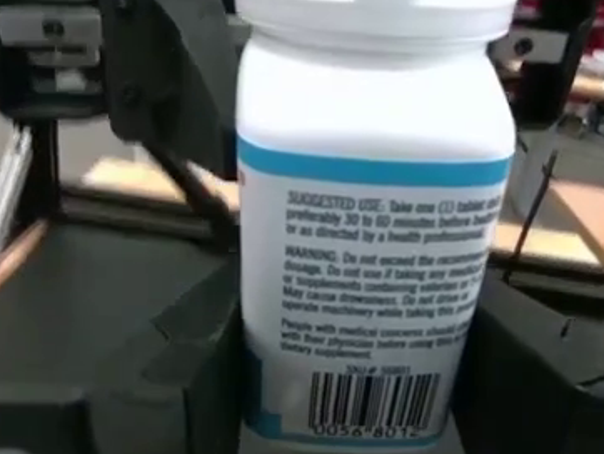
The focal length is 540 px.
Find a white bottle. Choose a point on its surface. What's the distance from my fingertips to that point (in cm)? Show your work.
Where the fingertips would meet: pixel (336, 272), depth ~ 10.9 cm
White bottle: pixel (376, 2), depth ~ 6.7 cm
Forward = object depth - fingertip depth = 6.7 - 10.9 = -4.2 cm
Right of the fingertips ~ 0.1 cm
Down from the fingertips ~ -4.1 cm
Distance = sqrt(forward**2 + right**2 + down**2) = sqrt((-4.2)**2 + 0.1**2 + (-4.1)**2) = 5.9 cm
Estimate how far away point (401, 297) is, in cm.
7.9
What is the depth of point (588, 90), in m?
2.264
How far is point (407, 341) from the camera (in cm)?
8.2
